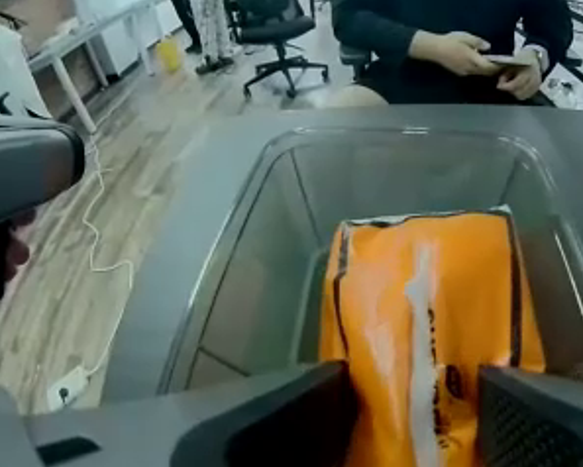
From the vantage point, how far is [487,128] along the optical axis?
0.891 ft

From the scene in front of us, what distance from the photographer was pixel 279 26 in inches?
76.92

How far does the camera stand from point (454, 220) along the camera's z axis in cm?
11.7

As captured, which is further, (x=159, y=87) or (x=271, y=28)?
(x=159, y=87)

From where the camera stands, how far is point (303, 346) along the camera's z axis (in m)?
0.182

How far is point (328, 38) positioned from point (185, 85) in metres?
1.505

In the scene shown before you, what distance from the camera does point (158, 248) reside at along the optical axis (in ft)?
0.931

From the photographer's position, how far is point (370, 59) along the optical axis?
0.648 m

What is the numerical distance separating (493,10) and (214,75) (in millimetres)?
2794

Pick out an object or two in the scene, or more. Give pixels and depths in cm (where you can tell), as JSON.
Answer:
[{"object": "holder", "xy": [238, 256]}, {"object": "tissue pack", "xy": [417, 377], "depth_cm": 8.3}]

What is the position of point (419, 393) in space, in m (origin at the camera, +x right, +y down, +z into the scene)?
(0.036, 0.051, 0.081)

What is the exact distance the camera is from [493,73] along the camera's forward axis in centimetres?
46.4

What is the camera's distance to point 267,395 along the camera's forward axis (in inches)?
2.86

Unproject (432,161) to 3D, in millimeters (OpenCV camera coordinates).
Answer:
(70, -38, 138)

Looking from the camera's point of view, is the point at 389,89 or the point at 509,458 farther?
the point at 389,89

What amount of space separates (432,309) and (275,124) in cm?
31.5

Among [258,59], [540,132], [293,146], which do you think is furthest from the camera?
[258,59]

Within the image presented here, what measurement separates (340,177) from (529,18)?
0.776m
